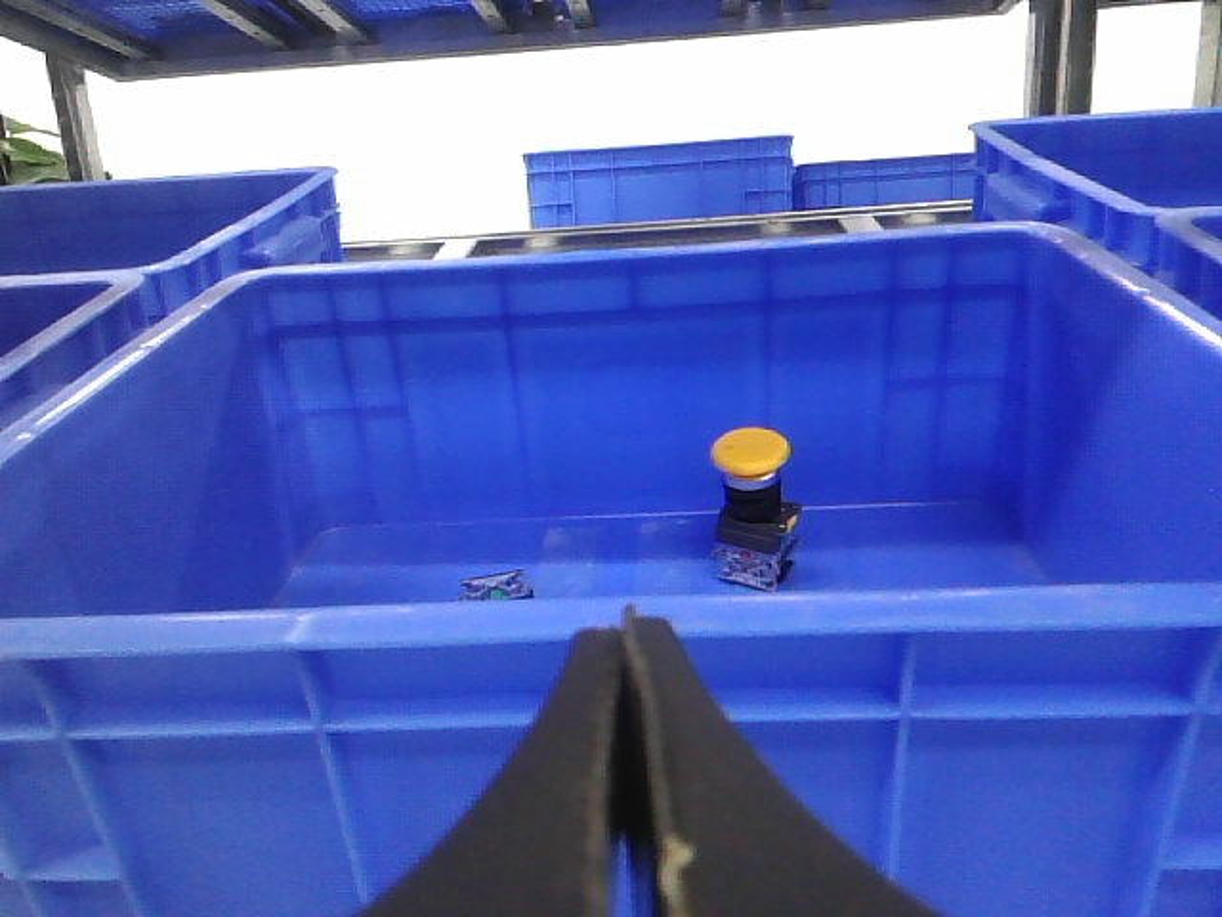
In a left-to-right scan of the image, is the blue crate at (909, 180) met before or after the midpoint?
after

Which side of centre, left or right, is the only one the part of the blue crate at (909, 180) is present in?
right

